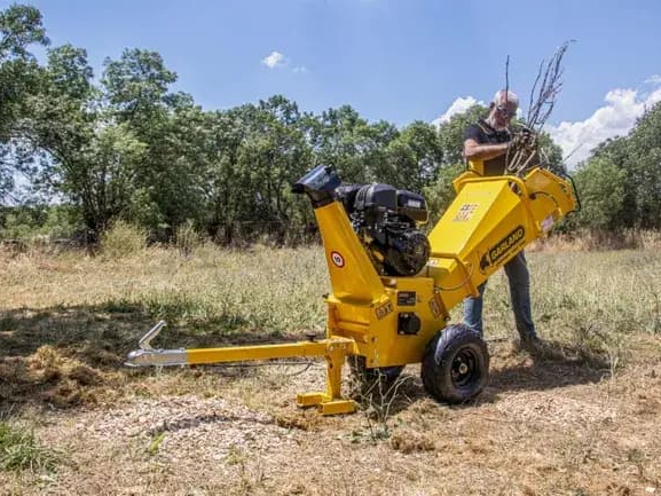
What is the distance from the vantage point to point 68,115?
1704cm

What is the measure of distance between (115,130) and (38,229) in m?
6.89

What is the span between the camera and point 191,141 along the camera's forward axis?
25682 millimetres

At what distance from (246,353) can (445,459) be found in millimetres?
1241

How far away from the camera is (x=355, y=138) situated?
3188 centimetres

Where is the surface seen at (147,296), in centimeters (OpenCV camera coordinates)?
(-236, 62, 830)

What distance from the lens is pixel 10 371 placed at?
183 inches

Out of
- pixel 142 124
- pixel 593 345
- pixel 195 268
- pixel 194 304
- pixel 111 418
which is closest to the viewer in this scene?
pixel 111 418

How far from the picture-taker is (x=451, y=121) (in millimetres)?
37600

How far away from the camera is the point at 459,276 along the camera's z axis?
4.66m

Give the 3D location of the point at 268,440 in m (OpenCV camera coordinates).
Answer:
(-0.33, 1.03, 3.47)

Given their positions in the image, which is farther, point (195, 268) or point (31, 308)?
point (195, 268)

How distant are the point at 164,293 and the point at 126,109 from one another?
58.8ft

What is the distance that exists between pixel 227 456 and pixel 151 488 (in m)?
0.49

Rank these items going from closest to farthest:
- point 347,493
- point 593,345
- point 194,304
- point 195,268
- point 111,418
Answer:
point 347,493
point 111,418
point 593,345
point 194,304
point 195,268

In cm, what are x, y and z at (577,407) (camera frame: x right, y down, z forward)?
(157, 101, 410)

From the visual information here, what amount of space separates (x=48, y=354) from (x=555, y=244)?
2196 centimetres

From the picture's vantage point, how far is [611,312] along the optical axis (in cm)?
702

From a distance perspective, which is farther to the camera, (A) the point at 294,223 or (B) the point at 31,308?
(A) the point at 294,223

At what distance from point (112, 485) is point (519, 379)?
330 centimetres

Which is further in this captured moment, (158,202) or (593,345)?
(158,202)

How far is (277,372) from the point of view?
4.99 metres

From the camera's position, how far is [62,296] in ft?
28.9
